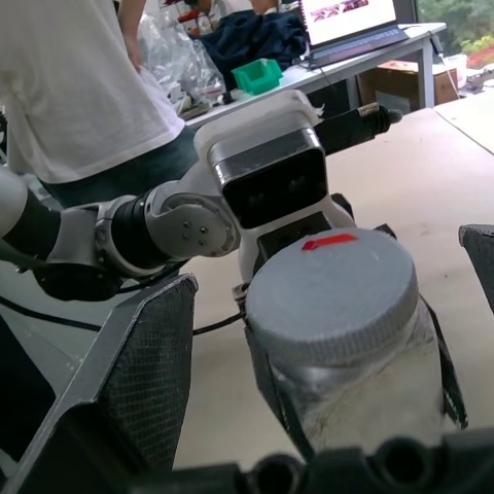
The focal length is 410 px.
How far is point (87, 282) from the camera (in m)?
0.297
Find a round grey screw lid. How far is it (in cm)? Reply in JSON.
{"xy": [333, 298], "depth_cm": 9.9}
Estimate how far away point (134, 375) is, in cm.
6.8
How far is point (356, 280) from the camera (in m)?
0.102
